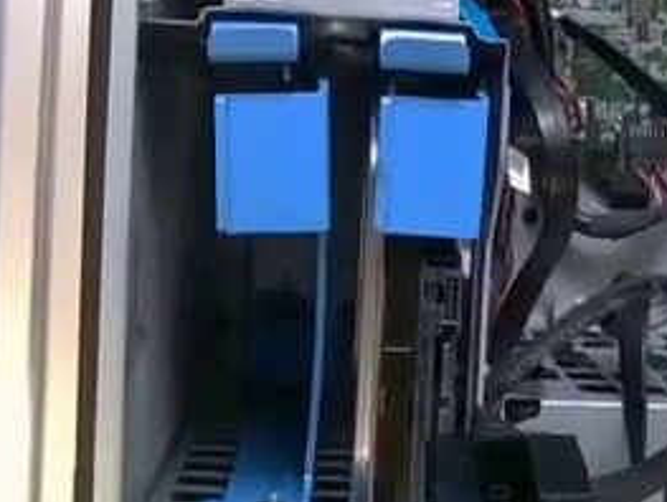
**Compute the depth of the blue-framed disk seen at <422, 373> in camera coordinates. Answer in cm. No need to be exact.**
roughly 20 centimetres

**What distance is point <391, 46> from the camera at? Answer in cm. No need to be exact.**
roughly 18 centimetres

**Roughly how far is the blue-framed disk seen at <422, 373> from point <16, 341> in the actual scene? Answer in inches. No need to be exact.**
roughly 8 inches

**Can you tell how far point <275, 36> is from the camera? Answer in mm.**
roughly 181 millimetres

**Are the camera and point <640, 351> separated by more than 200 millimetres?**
yes

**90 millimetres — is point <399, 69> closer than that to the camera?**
no

